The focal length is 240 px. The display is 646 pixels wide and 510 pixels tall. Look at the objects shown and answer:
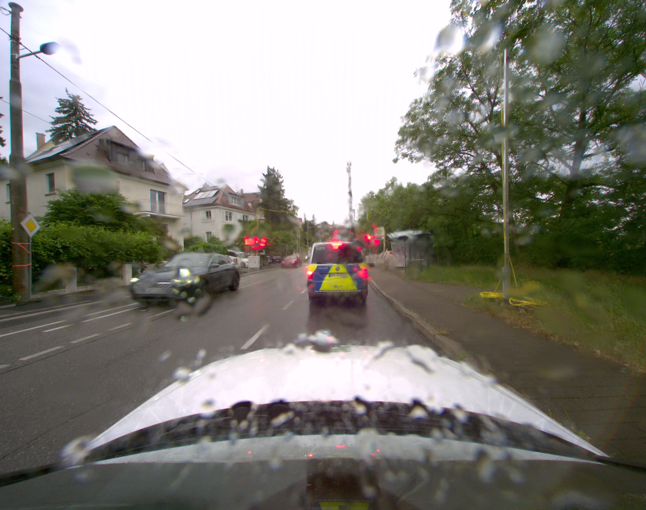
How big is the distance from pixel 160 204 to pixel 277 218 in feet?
84.6

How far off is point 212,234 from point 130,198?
576 inches

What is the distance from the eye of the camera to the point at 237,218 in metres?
38.1

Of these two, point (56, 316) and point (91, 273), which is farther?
point (91, 273)

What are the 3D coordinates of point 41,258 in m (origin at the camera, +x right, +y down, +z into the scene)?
(-10.10, 0.17, 8.53)

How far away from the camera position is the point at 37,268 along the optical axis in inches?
330

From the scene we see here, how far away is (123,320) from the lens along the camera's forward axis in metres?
5.76

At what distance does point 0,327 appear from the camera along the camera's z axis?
540 cm

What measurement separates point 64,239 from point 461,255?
2093 centimetres

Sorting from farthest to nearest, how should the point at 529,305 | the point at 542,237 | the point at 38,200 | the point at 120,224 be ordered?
the point at 38,200 → the point at 120,224 → the point at 542,237 → the point at 529,305

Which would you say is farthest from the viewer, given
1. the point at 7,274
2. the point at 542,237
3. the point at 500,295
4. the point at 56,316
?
the point at 542,237

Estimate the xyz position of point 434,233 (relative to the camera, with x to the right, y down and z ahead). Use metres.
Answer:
(9.52, -1.75, 21.62)

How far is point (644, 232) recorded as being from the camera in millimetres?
7986

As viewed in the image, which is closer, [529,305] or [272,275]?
[529,305]

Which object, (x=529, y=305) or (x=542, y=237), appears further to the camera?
(x=542, y=237)

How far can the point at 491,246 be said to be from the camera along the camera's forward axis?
51.9 ft

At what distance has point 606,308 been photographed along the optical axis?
437 cm

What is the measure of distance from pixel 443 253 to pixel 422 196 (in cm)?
1140

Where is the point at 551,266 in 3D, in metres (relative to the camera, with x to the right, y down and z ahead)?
(10.25, 0.60, 11.06)

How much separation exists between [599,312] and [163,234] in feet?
85.2

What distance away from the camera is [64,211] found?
13.2m

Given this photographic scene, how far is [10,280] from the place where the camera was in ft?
26.3

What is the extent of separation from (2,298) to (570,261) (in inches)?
885
